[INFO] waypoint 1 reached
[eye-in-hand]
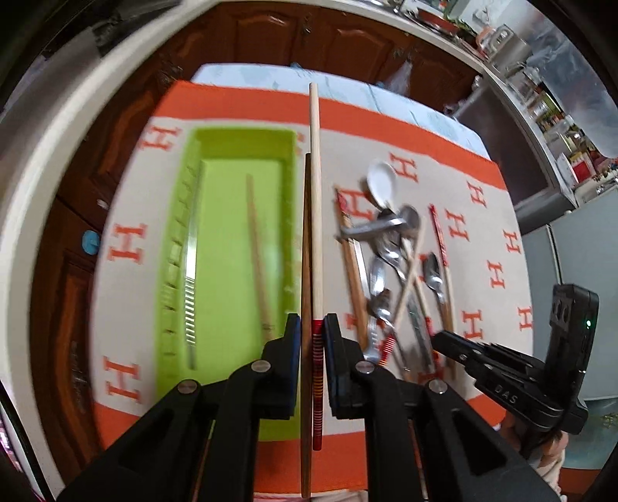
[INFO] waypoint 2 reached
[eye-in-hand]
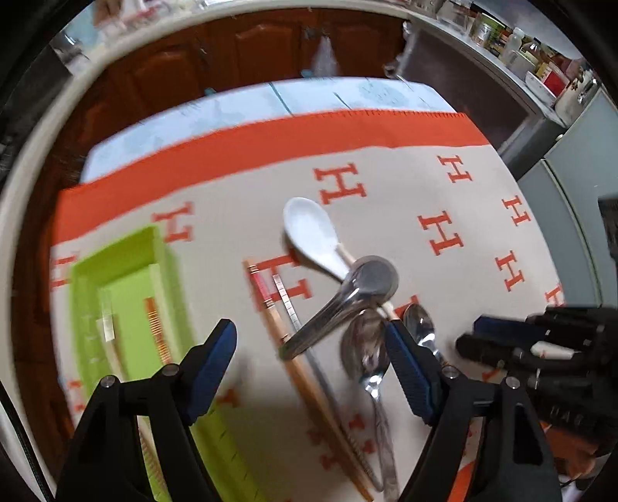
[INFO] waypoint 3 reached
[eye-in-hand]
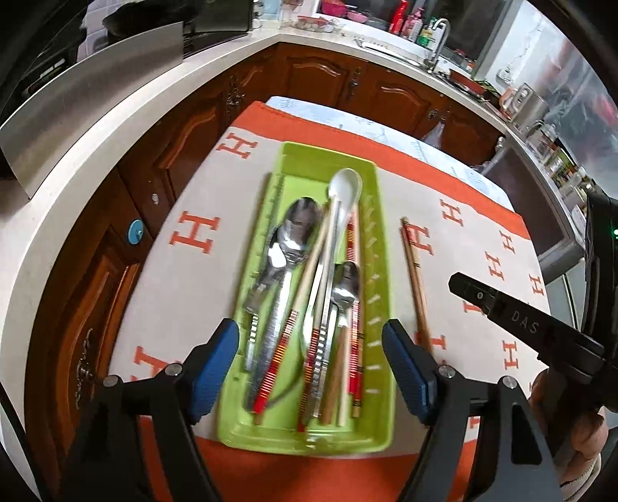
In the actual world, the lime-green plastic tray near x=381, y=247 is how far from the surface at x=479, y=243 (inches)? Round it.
roughly 10 inches
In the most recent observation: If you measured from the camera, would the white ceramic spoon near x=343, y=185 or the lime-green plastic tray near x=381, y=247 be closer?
the lime-green plastic tray
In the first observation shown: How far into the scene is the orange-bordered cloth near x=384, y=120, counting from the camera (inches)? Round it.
roughly 13 inches
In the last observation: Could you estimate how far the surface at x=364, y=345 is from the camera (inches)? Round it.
roughly 8 inches
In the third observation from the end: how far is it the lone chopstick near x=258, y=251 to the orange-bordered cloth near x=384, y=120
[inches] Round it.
roughly 12 inches
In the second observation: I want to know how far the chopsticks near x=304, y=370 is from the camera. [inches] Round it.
roughly 7 inches
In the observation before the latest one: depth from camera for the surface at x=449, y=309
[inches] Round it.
roughly 8 inches
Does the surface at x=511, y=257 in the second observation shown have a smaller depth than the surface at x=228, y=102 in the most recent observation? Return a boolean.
true
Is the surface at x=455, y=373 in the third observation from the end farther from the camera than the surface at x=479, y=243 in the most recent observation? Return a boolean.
false
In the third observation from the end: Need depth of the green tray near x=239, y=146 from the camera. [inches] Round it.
roughly 10 inches
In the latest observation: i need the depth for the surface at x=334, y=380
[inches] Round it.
roughly 7 inches
